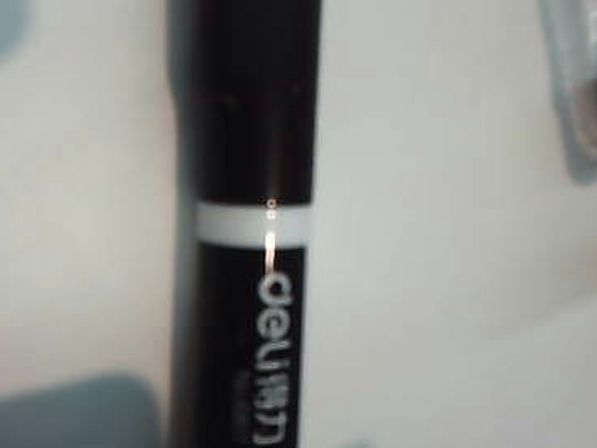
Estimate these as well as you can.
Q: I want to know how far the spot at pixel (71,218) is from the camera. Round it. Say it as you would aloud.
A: nine centimetres
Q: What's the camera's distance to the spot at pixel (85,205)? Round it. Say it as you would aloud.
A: nine centimetres
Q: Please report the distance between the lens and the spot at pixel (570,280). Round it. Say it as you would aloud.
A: fourteen centimetres
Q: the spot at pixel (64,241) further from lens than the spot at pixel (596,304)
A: no
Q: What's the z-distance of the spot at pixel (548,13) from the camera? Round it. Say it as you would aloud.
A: thirteen centimetres
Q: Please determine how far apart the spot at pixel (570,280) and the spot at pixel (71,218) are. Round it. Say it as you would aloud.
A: nine centimetres
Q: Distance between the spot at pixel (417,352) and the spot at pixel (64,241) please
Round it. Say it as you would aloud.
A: six centimetres
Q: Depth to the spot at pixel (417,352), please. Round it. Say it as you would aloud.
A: twelve centimetres
